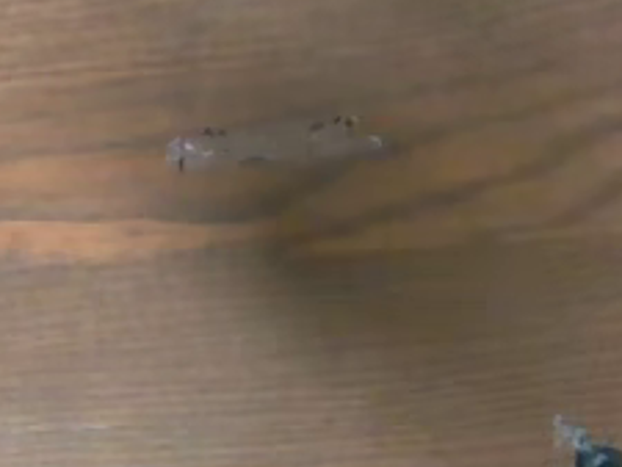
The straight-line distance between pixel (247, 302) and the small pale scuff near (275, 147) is 6.3 cm.
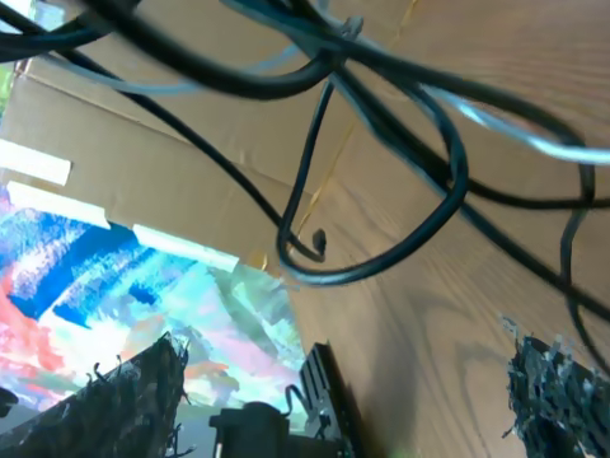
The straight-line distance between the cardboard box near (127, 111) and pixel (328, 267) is 48.2 cm.
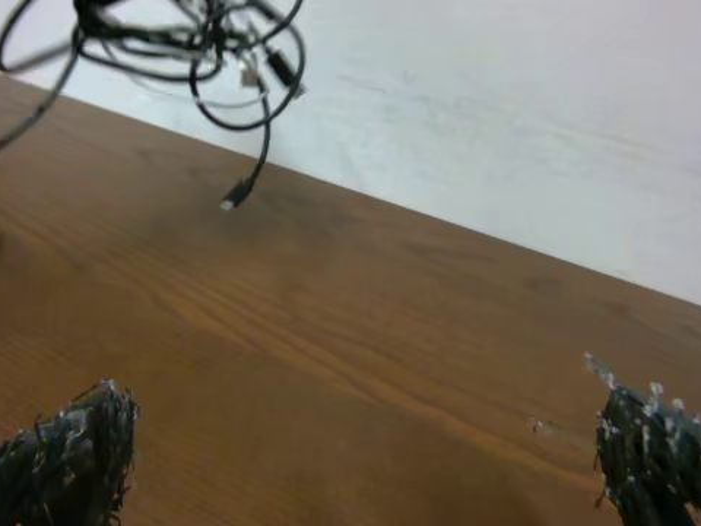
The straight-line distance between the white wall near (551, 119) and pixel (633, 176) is 11.1 cm.
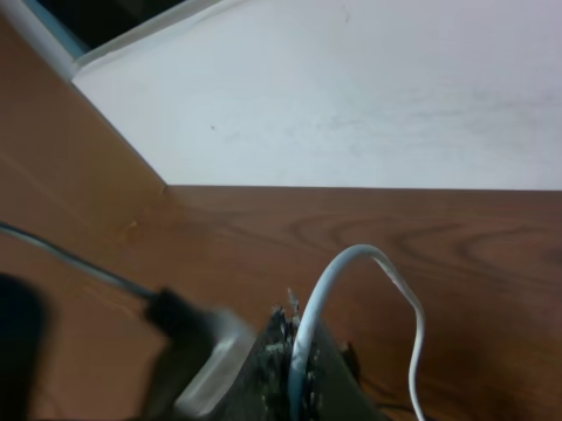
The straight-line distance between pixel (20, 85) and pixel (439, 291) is 90.2 cm.
